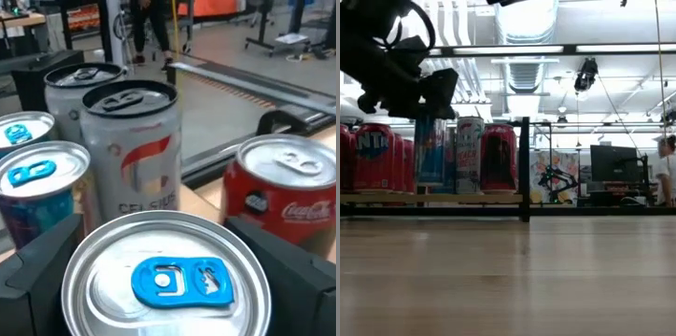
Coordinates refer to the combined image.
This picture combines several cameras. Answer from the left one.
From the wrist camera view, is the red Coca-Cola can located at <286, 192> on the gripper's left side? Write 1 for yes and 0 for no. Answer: 0
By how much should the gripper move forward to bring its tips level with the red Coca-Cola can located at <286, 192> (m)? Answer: Approx. 0.040m
